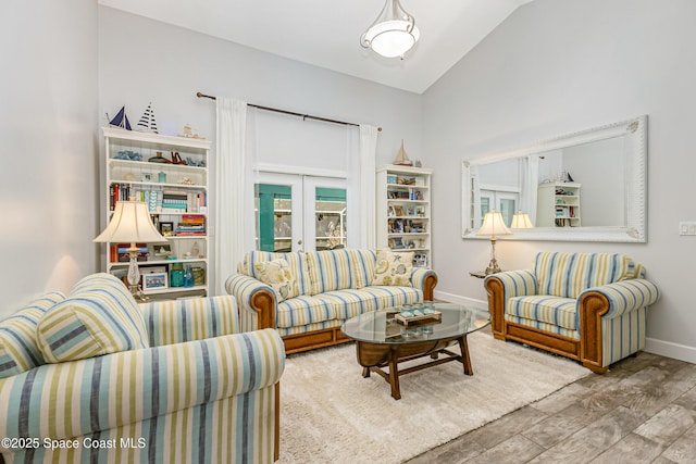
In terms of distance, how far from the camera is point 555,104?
3.93 m

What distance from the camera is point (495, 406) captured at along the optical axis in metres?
2.18

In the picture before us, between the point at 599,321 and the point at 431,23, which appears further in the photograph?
the point at 431,23

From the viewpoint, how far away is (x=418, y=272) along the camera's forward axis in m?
3.88

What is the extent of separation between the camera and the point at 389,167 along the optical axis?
512cm

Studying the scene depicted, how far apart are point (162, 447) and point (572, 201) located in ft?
13.7

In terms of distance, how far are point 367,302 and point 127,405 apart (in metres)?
2.41

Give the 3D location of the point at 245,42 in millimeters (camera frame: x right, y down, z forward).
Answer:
(-1290, -2376, 4340)

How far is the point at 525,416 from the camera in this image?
2.08 m

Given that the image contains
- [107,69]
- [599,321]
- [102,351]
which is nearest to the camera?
[102,351]

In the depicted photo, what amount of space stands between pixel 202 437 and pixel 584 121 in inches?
171

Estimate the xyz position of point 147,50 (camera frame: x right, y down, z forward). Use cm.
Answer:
(-223, -202, 384)

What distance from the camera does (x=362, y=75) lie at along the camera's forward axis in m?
5.19

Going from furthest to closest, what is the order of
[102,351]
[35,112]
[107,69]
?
[107,69] → [35,112] → [102,351]

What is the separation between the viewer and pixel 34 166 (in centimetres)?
175

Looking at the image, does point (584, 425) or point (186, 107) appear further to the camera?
point (186, 107)

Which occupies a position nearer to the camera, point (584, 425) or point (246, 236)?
point (584, 425)

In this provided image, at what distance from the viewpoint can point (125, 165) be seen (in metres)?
3.67

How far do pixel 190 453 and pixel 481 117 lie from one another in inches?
192

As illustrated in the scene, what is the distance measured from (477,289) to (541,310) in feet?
5.79

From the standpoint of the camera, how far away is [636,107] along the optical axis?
326 centimetres

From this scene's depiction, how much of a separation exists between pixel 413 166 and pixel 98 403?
4.98m

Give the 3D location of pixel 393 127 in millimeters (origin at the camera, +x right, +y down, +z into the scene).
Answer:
(722, -1669, 5527)
